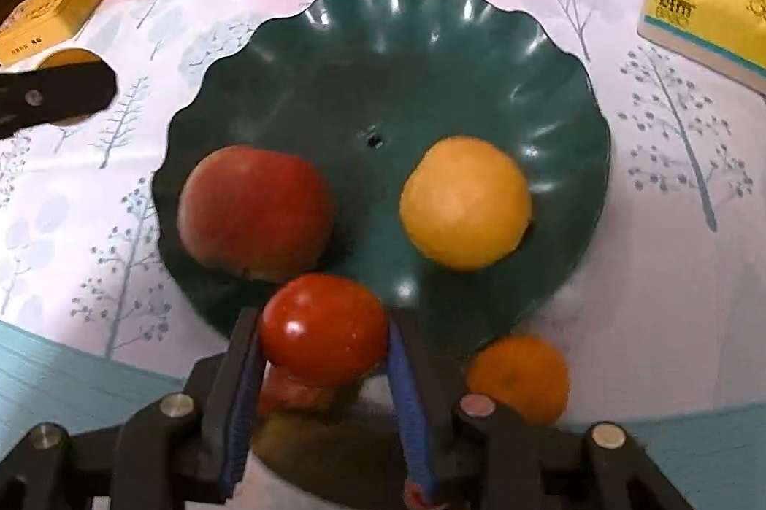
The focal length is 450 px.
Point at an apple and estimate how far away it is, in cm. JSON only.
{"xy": [254, 214], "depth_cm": 16.9}
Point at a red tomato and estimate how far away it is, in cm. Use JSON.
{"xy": [323, 330], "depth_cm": 10.3}
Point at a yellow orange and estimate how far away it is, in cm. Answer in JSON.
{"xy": [466, 203], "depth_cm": 15.8}
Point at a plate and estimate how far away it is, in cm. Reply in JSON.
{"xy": [396, 53], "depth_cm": 26.4}
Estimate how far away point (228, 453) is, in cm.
6.8
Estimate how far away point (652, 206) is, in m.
0.18
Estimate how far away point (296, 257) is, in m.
0.18
